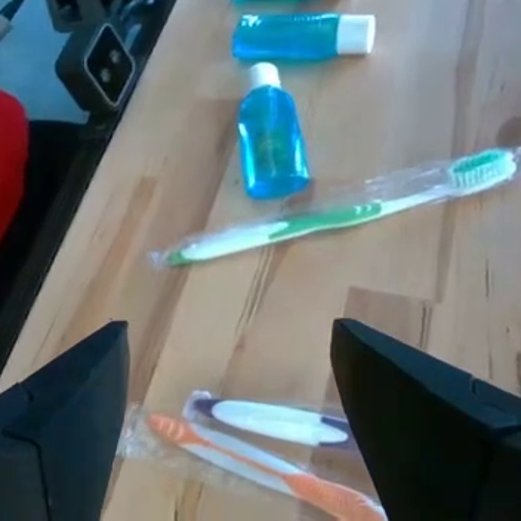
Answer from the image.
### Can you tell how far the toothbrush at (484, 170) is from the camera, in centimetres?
23.3 centimetres

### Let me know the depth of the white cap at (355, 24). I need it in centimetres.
29.7 centimetres

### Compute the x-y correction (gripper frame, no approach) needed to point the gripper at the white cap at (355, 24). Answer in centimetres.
9.0 centimetres right, 8.5 centimetres up

